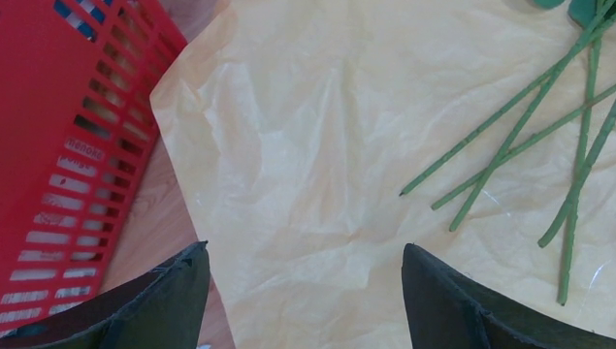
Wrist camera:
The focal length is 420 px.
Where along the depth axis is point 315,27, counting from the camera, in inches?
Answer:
14.8 in.
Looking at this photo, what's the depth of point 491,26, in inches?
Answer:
13.8 in.
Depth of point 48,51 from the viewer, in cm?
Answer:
27.7 cm.
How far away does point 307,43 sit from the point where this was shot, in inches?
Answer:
14.6 in.
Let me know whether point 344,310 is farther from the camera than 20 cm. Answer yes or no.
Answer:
Yes.
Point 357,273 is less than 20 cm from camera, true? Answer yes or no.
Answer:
No.
